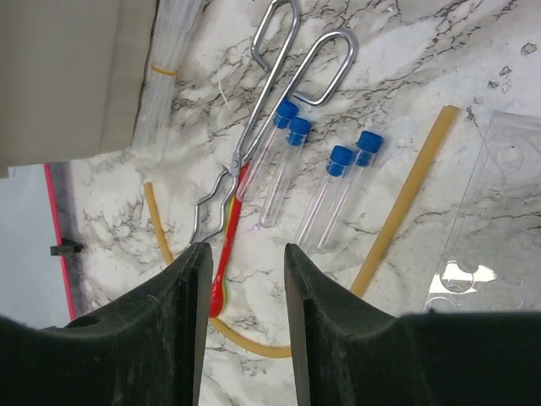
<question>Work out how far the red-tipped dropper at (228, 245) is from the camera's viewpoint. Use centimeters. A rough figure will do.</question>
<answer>30</answer>
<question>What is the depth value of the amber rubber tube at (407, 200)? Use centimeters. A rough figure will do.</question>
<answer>21</answer>
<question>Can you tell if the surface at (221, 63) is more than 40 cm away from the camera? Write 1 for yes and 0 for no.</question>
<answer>0</answer>
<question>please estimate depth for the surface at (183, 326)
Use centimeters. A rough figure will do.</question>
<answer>9</answer>
